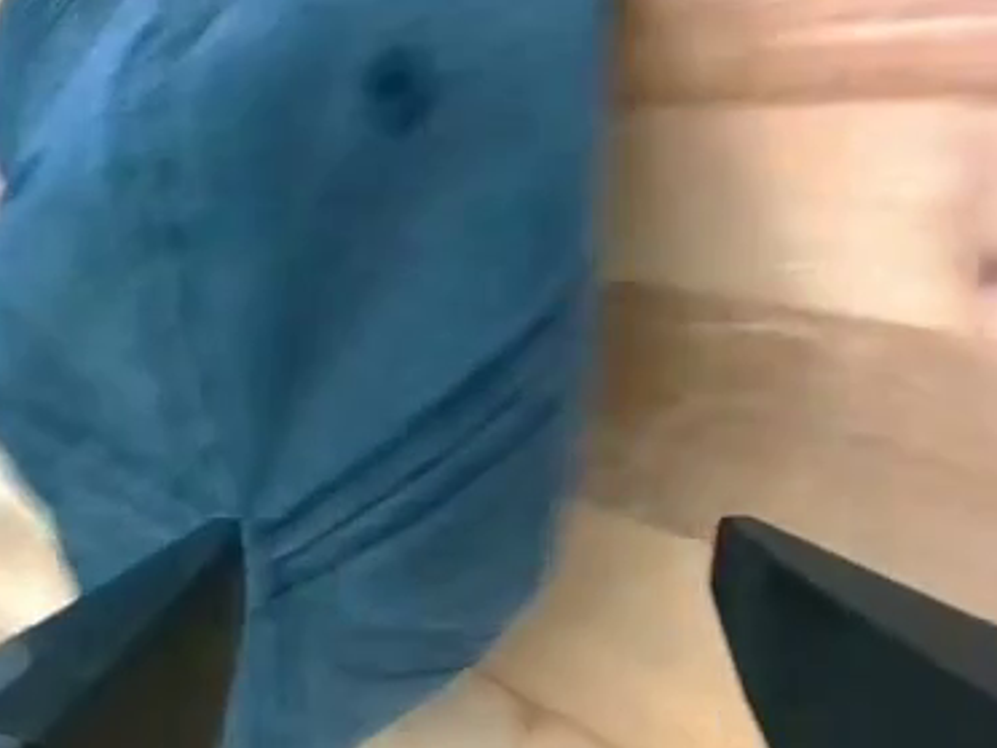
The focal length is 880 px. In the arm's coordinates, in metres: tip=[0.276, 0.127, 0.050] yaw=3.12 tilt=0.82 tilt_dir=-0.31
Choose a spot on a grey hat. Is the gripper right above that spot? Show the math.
Grey hat: at (274, 315)
Going straight down, the gripper lands at: (738, 491)
Gap right in the image ≈ -0.047 m
Gap up in the image ≈ 0.031 m
Image right, in the arm's axes = (cos(yaw), sin(yaw)) = (cos(3.12), sin(3.12)) = (-1.000, 0.022)
Image up, in the arm's axes = (-sin(yaw), cos(yaw)) = (-0.022, -1.000)
Move = gap right × image right + gap up × image up = -0.047 × (-1.000, 0.022) + 0.031 × (-0.022, -1.000) = (0.046, -0.032) m
Target = tip + move = (0.276, 0.127) + (0.046, -0.032) = (0.322, 0.095) m
Length of the move = √(0.046² + (-0.032)²) = 0.056 m
Lined up (within 0.02 m)? 0.056 ≥ 0.02, so no
